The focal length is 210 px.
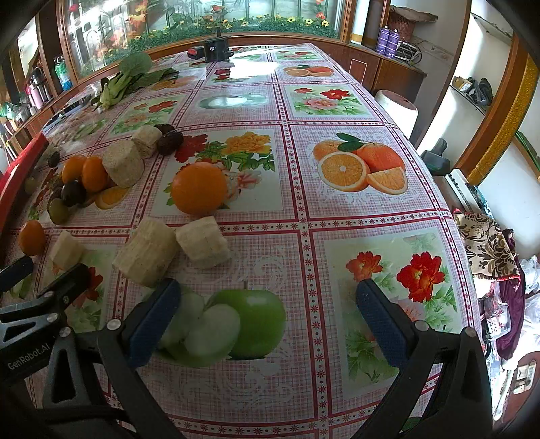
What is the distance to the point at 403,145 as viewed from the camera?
176mm

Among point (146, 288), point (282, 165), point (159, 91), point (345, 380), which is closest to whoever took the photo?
point (345, 380)

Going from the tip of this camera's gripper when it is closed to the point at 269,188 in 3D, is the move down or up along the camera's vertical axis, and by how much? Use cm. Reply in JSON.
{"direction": "up", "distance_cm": 6.1}

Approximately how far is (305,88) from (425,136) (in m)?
1.104

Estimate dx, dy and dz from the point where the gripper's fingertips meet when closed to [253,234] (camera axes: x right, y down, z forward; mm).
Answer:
(-10, -29, 1)

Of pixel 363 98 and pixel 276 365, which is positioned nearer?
pixel 276 365

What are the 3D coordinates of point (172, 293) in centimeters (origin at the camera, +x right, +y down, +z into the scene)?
(-5.0, 3.7, 9.7)

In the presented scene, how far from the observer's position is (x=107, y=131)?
0.204 metres

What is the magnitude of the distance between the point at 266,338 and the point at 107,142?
0.276 meters

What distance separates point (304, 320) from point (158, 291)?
0.077 m

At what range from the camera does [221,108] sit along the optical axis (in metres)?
0.216

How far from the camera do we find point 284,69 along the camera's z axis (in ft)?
0.969

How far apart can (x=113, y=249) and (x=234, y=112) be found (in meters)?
0.184

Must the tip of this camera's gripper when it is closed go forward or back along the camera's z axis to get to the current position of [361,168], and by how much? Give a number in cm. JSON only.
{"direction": "forward", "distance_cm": 3.0}

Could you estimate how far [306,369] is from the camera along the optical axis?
0.087 metres

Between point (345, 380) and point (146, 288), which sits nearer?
point (345, 380)

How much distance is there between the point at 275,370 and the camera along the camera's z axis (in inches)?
3.43

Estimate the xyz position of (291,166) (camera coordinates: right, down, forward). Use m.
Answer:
(0.019, -0.045, 0.161)

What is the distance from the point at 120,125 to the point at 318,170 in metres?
0.262

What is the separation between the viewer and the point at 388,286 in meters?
0.108

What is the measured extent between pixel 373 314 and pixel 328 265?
4.3cm

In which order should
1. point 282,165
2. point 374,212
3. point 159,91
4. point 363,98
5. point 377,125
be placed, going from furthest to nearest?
point 159,91, point 363,98, point 377,125, point 282,165, point 374,212

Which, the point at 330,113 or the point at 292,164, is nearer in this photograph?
the point at 292,164

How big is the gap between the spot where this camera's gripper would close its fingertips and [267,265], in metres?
0.015

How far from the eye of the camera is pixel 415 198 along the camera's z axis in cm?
14.0

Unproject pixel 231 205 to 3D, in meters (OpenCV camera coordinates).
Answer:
(-0.025, -0.012, 0.142)

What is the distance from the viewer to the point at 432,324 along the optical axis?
3.51 inches
